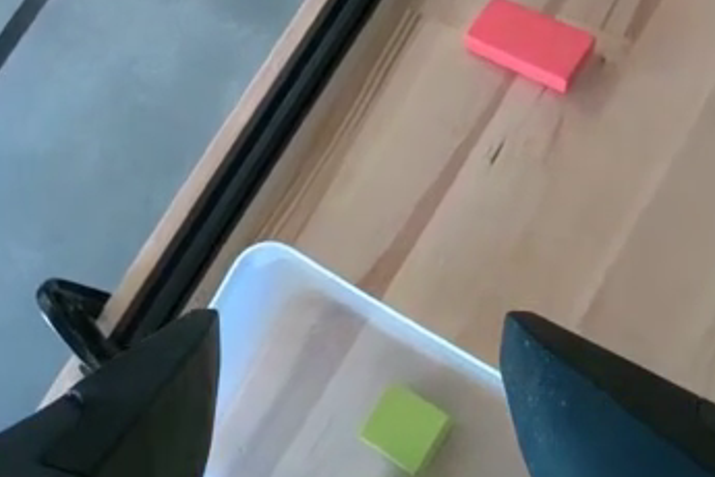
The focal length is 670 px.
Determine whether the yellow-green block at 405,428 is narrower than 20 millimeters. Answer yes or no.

No.

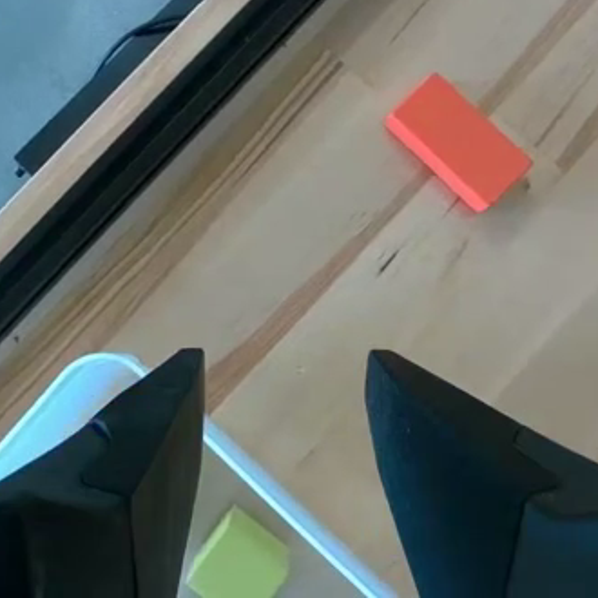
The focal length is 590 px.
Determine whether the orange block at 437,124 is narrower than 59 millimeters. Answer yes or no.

Yes.

